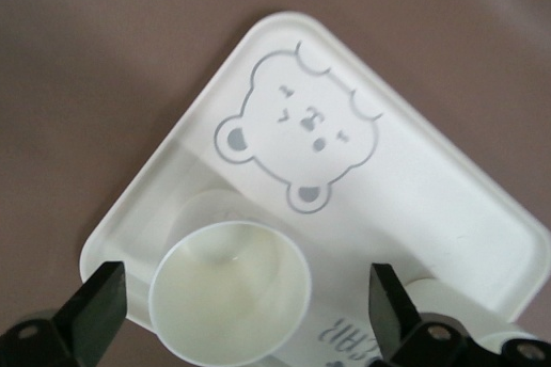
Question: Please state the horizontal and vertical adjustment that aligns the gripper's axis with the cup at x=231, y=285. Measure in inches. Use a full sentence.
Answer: Aligning the claw with the cup at x=231, y=285 in the gripper frame takes 0.6 inches to the left and 1.6 inches down.

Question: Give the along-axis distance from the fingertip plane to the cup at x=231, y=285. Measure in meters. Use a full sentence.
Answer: The approach depth from the fingertips to the cup at x=231, y=285 is about 0.085 meters.

